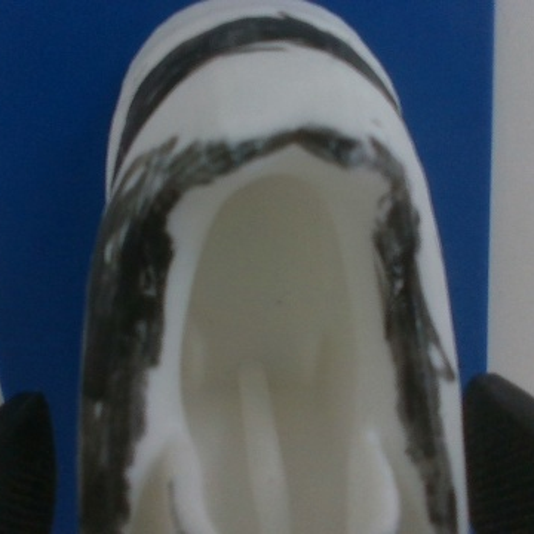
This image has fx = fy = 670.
- TCP to the shoe at (x=269, y=356), side/vertical/depth components in m? Use signs: + is right and up and forward.
= [+0.000, +0.029, -0.022]
